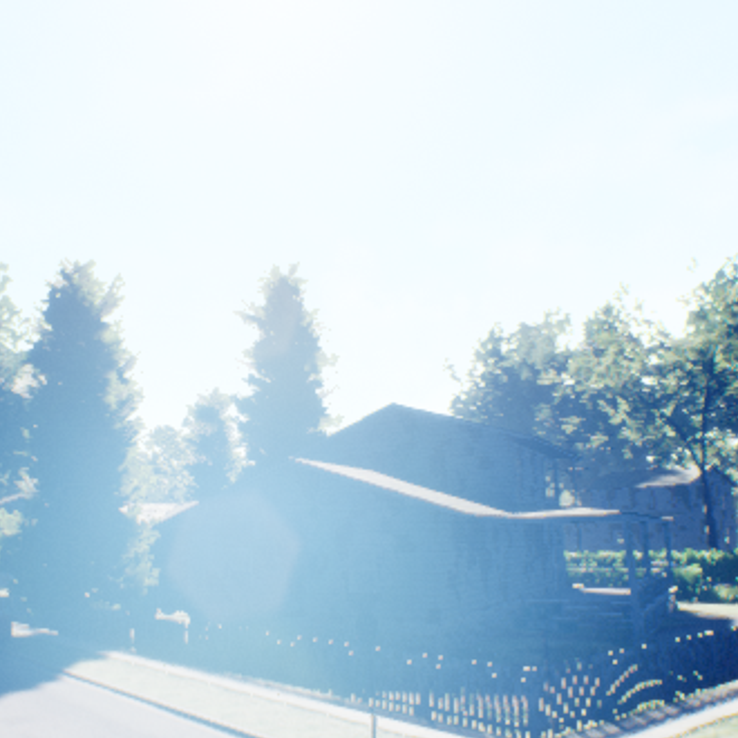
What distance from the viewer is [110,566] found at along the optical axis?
27420mm

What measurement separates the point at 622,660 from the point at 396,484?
41.3 ft

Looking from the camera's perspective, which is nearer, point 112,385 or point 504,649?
point 504,649

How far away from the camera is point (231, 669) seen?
1928cm

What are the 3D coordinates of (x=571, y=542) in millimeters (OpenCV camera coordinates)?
(21016, 19262, 80927)

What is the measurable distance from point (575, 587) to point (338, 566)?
67.3 feet

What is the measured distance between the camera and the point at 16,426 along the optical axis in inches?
2148

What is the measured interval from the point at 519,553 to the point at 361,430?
9367 mm

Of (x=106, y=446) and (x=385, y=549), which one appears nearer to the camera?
(x=385, y=549)

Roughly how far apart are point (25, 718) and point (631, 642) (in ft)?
65.5

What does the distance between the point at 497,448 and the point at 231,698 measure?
20105mm

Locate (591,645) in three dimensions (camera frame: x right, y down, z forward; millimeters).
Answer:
(7308, 9542, 25330)

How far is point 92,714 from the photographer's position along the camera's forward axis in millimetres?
14397

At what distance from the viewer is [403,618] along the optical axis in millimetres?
23290

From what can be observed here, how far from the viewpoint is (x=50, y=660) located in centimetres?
2058

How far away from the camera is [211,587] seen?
26516mm

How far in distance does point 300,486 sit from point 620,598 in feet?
53.3

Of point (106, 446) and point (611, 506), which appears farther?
point (611, 506)

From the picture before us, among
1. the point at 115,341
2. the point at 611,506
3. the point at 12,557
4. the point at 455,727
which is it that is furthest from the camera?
the point at 611,506

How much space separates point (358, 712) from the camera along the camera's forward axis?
48.3 ft

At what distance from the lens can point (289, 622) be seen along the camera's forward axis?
2498 cm

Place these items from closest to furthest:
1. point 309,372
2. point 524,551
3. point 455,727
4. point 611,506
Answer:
point 455,727, point 524,551, point 309,372, point 611,506

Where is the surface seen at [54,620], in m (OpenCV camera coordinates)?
(-13.58, 11.01, 28.39)
